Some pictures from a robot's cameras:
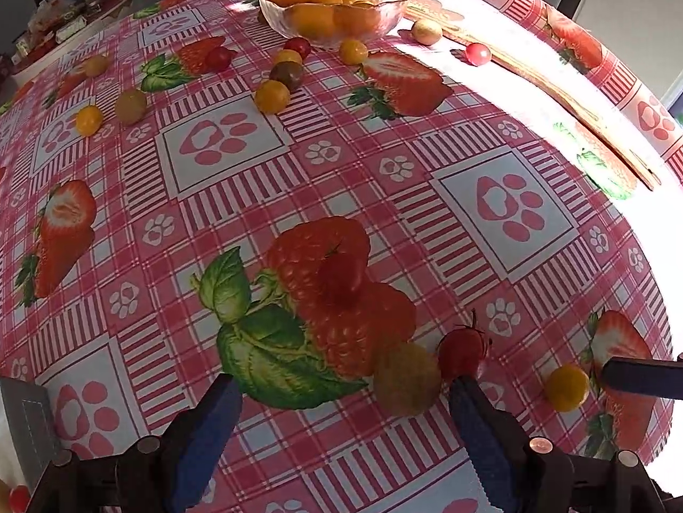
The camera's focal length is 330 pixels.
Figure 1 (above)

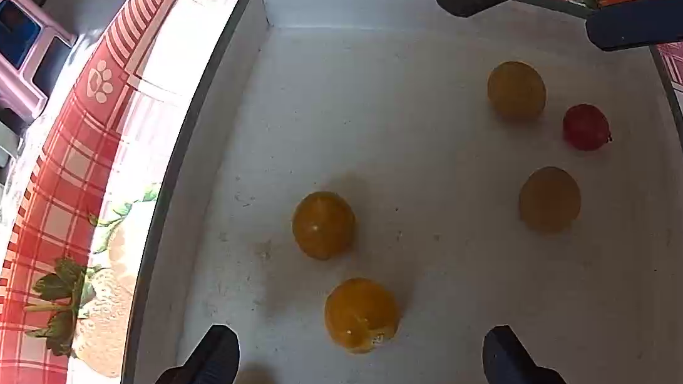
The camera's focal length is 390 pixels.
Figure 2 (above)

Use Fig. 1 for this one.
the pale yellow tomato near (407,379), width 1.0 inches.
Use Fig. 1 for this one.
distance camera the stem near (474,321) 5.5 inches.
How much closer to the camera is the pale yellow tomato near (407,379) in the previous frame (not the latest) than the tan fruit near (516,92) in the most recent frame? 1.2 inches.
